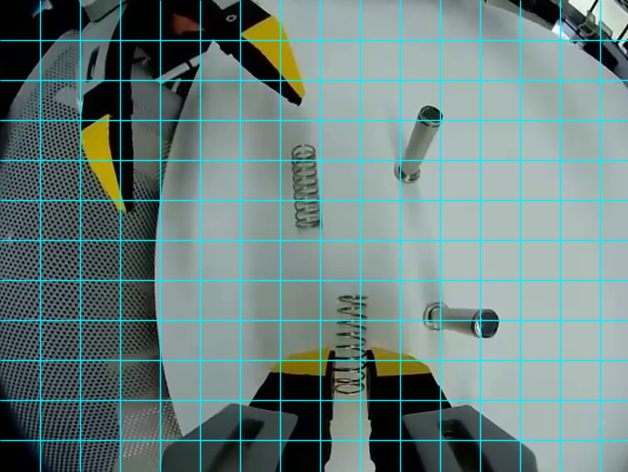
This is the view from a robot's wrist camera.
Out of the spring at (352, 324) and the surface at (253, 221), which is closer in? spring at (352, 324)
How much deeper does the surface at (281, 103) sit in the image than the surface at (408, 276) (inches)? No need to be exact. 2
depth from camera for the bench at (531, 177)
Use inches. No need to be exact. 5
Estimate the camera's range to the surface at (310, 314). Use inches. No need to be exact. 5
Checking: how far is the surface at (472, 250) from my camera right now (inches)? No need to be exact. 5
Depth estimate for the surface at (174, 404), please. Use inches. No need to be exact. 5
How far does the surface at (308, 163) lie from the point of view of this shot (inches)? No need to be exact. 6
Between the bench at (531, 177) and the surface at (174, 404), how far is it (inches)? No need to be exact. 13
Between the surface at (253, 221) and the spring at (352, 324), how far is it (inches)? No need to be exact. 3
